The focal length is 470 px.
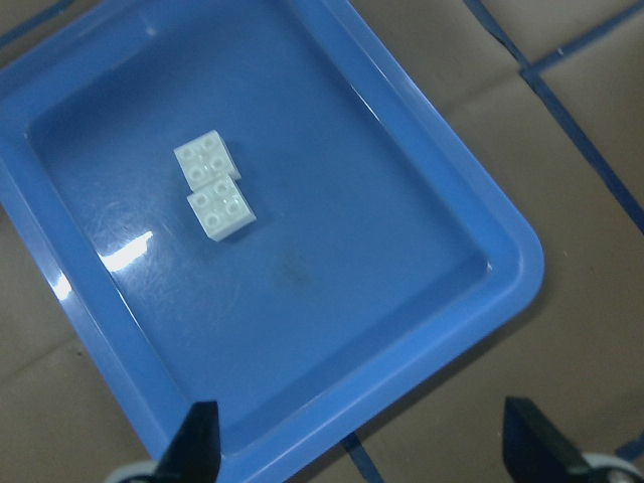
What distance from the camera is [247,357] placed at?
0.311 metres

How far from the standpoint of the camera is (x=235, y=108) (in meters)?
0.340

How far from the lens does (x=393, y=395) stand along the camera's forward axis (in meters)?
0.272

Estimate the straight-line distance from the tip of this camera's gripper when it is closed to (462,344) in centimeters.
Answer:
13.1

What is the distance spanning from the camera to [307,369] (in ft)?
1.007

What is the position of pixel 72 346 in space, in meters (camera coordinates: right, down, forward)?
(-0.174, 0.073, 0.324)

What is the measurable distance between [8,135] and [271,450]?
29.1 cm

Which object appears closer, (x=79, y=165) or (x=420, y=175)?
(x=420, y=175)

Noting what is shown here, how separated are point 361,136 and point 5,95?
253mm

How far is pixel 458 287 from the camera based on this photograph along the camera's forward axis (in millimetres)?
306

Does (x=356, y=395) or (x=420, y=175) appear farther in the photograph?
(x=420, y=175)

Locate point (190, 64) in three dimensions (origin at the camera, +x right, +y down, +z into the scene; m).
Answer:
(-0.099, -0.132, 0.349)

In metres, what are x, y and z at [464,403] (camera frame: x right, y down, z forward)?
(0.089, 0.102, 0.297)

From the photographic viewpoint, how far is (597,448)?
0.939ft

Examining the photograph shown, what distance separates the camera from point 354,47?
306 mm

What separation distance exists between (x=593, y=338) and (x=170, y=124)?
323 millimetres

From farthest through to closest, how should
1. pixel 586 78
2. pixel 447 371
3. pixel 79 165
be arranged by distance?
pixel 79 165 > pixel 586 78 > pixel 447 371

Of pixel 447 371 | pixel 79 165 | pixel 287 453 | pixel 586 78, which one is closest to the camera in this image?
pixel 287 453

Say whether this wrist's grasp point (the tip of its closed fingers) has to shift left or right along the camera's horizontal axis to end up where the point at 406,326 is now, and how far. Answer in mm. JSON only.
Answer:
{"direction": "right", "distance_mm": 42}

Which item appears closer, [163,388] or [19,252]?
[163,388]

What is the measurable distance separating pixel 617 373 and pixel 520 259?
0.101 m

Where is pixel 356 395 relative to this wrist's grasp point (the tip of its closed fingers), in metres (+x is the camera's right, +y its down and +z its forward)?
(0.008, 0.034, 0.118)

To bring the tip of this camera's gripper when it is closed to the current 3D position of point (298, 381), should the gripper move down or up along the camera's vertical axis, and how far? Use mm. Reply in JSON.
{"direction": "down", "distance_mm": 34}

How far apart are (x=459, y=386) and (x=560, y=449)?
0.191 meters

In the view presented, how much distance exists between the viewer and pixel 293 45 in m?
0.343

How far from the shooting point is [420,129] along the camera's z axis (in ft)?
0.962

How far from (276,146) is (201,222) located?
76mm
